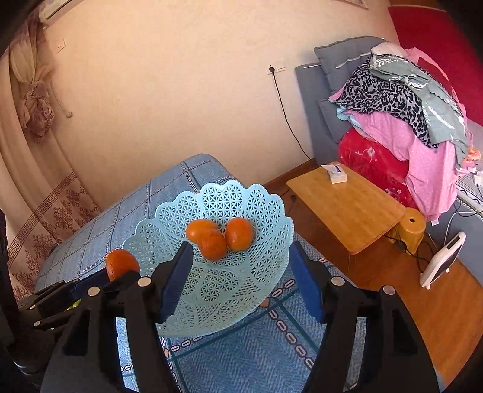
The breadth of the orange at x=238, y=234 is about 33 millimetres.
The z-distance from the camera to the orange at x=238, y=234 is 210 millimetres.
